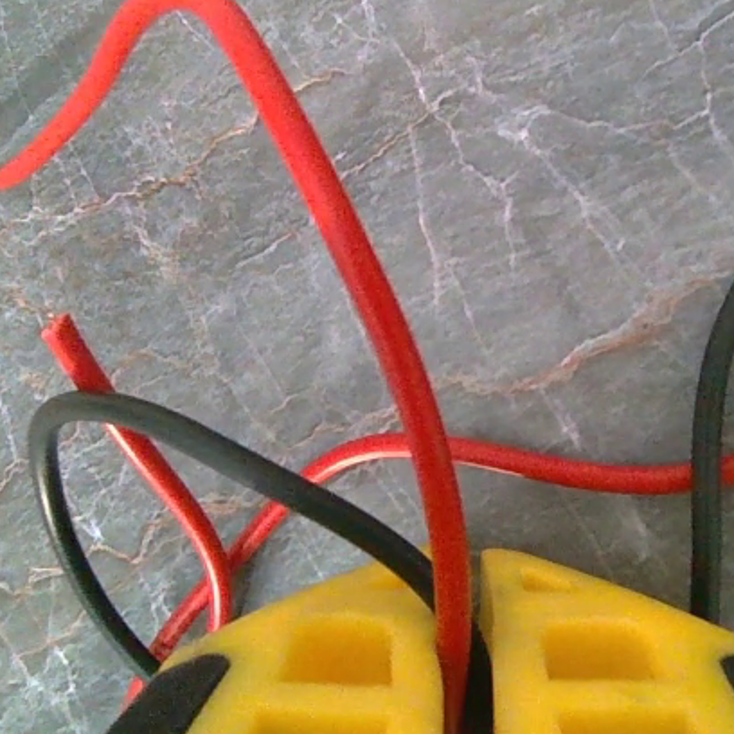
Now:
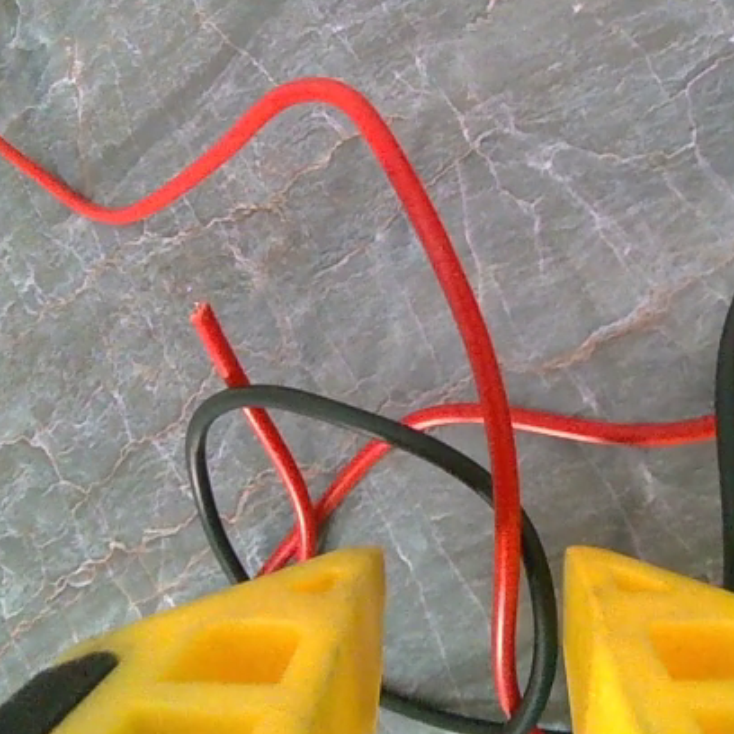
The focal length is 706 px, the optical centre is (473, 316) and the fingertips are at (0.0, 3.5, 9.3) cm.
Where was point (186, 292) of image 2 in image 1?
[82, 282]
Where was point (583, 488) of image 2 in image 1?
[560, 540]
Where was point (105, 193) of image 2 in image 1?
out of view
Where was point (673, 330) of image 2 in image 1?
[677, 346]
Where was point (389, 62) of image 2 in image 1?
[329, 2]
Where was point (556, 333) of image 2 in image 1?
[530, 346]
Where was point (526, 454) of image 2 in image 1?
[489, 495]
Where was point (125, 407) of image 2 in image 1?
[9, 419]
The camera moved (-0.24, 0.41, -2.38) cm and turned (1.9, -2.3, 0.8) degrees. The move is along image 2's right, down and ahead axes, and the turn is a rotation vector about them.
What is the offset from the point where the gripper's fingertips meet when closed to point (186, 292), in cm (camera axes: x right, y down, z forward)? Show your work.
Match in image 1: (82, 282)
Lens distortion: small
With the camera's turn undone = (82, 282) rotated by (-1.9, 2.3, -0.8) degrees = (118, 311)
Disparity in x = 118 − 186 = -68 px
Pixels from centre = 118 − 473 = -355 px
Depth = (focal length × move right − pixels from centre × move ahead) / disparity = (706 × (-0.24) − (-355) × (-2.38)) / (-68) = (-169.44 − 844.9) / (-68) = -1014.34 / (-68) = 14.9 cm
Right of the camera = (x − centre x) × depth / focal length = (186 − 473) × 14.9 / 706 = -6.1 cm
Down from the camera = (y − centre y) × depth / focal length = (292 − 316) × 14.9 / 706 = -0.5 cm
Offset = (right, down, depth) − fingertips = (-6.1, -0.5, 14.9) − (0.0, 3.5, 9.3) = (-6.1, -4.0, 5.6) cm
Between the fingers? no
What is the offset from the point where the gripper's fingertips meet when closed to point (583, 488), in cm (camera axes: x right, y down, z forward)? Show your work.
Match in image 1: (560, 540)
Lens distortion: small
With the camera's turn undone = (560, 540) rotated by (-1.9, 2.3, -0.8) degrees = (593, 566)
Disparity in y = 566 − 488 = 78 px
Pixels from centre = 566 − 316 = 250 px
Depth = (focal length × move down − pixels from centre × move ahead) / disparity = (706 × 0.41 − 250 × (-2.38)) / 78 = (289.46 − (-595)) / 78 = 884.46 / 78 = 11.3 cm
Right of the camera = (x − centre x) × depth / focal length = (583 − 473) × 11.3 / 706 = 1.8 cm
Down from the camera = (y − centre y) × depth / focal length = (488 − 316) × 11.3 / 706 = 2.8 cm
Offset = (right, down, depth) − fingertips = (1.8, 2.8, 11.3) − (0.0, 3.5, 9.3) = (1.8, -0.7, 2.0) cm
Between the fingers? no
